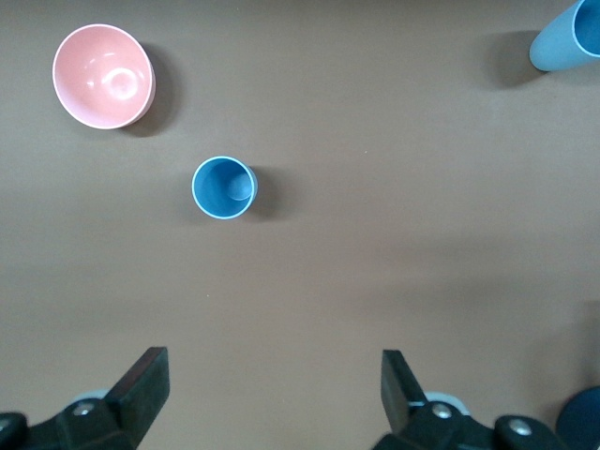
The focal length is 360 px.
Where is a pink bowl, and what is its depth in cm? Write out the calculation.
Pixel: (103, 74)
Opposite edges: (59, 98), (145, 55)
Span in the image = sqrt((145 - 59)^2 + (98 - 55)^2) = 96 px
True span ≈ 13.1 cm
Depth = focal length * true span / span in the image = 360 * 13.1 / 96 = 49.1 cm
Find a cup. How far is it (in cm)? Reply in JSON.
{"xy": [223, 183], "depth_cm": 54.9}
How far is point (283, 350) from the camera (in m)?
0.599
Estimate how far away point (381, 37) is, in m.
0.523
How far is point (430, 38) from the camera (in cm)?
52.2
